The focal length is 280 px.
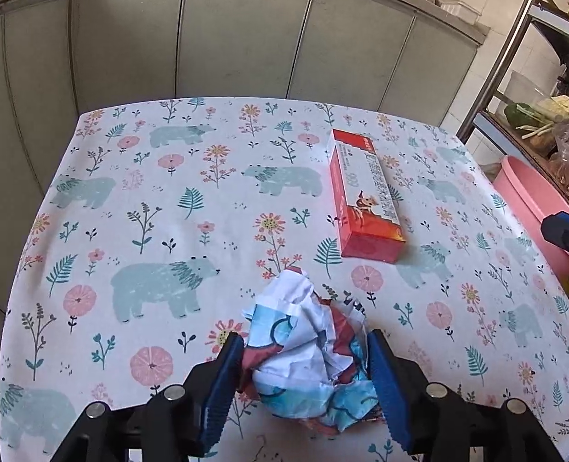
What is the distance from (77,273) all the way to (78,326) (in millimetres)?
37

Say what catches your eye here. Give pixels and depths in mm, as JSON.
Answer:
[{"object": "table", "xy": [93, 212], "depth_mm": 173}, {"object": "crumpled wrapper", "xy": [309, 350], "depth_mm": 98}]

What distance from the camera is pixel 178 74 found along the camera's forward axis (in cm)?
80.0

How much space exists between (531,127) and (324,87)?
72.3 centimetres

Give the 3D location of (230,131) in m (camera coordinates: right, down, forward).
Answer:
(-0.055, -0.101, 0.268)

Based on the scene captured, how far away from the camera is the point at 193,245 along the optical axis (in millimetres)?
171

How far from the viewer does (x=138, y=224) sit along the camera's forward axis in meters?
0.174

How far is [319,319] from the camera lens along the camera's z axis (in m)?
0.100

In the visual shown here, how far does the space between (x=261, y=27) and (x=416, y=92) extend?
0.694 m

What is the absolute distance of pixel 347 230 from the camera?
0.177 meters

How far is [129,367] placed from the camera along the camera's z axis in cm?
11.3

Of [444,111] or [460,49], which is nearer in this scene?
[460,49]

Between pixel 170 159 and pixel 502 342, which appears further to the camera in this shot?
pixel 170 159

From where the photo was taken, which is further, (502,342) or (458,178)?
(458,178)

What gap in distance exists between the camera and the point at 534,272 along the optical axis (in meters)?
0.221

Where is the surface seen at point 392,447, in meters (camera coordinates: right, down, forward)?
(0.053, 0.107, 0.103)

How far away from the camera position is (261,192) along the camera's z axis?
214 millimetres

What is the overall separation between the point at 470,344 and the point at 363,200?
12.8cm
